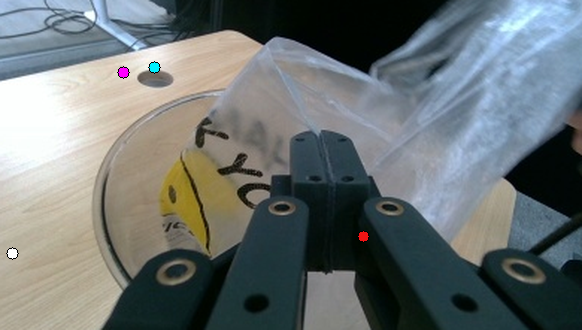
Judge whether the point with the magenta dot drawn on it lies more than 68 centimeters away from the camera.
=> No
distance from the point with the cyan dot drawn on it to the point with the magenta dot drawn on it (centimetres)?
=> Approximately 4.6 centimeters
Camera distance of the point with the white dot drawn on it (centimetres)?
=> Approximately 25.9 centimeters
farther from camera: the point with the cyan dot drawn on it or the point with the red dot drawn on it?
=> The point with the cyan dot drawn on it
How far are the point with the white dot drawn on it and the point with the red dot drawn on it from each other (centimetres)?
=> Approximately 30.4 centimeters
